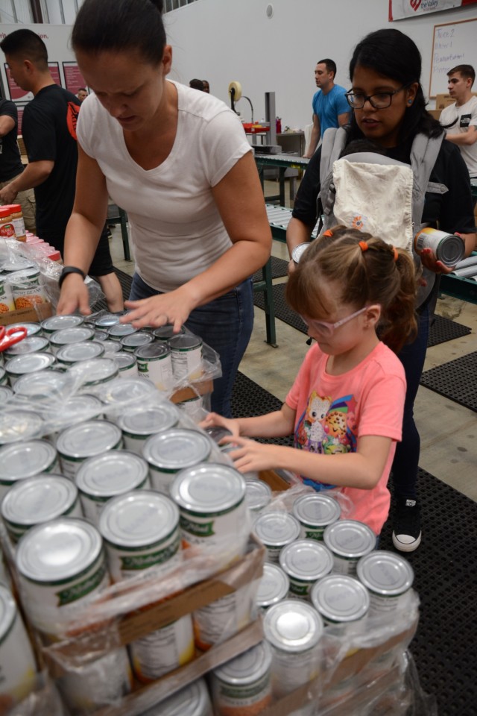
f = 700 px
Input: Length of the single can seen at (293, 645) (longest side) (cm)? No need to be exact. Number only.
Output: 12
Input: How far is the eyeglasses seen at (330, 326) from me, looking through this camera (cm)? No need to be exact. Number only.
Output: 102
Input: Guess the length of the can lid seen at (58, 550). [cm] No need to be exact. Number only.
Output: 8
